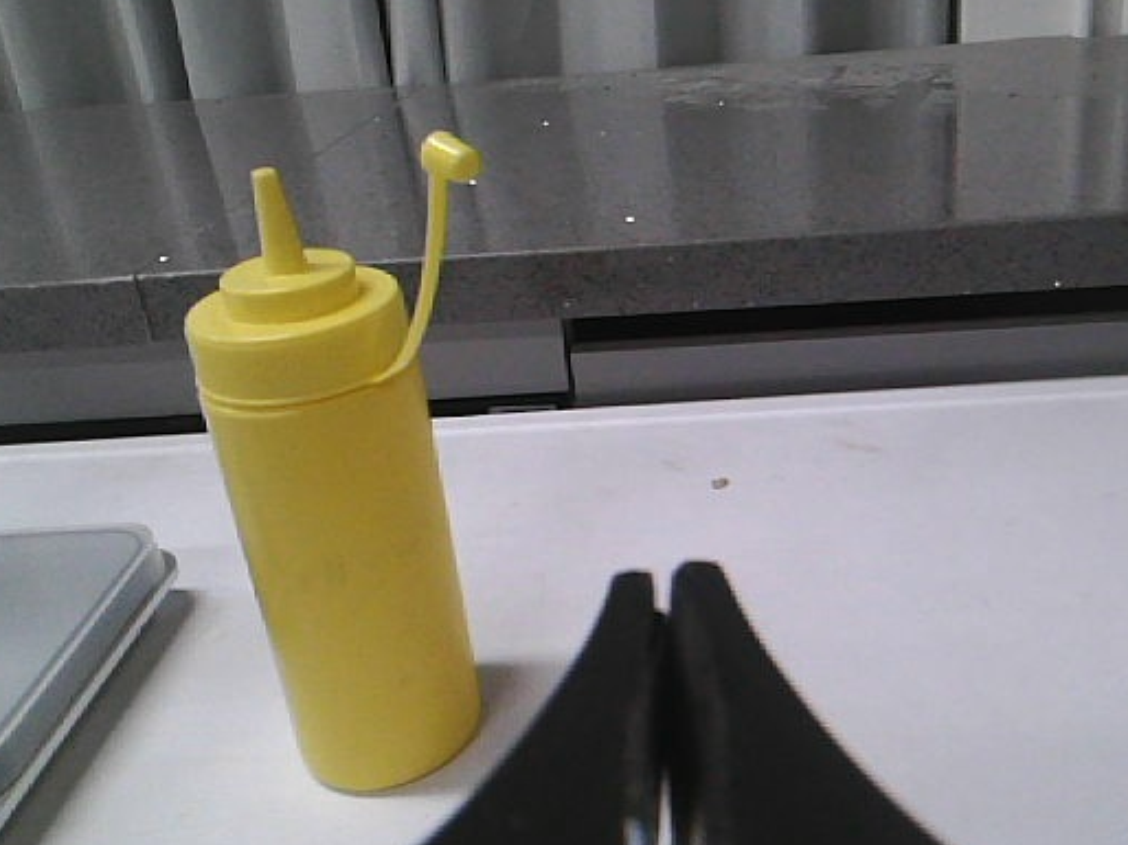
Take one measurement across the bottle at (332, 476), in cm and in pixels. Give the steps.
Real size ≈ 17.8 cm
Endpoints: (332, 249), (332, 786)
Size in the image = 786 - 249 = 537 px
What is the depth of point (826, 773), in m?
0.075
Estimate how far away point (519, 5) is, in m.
1.166
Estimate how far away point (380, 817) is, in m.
0.349
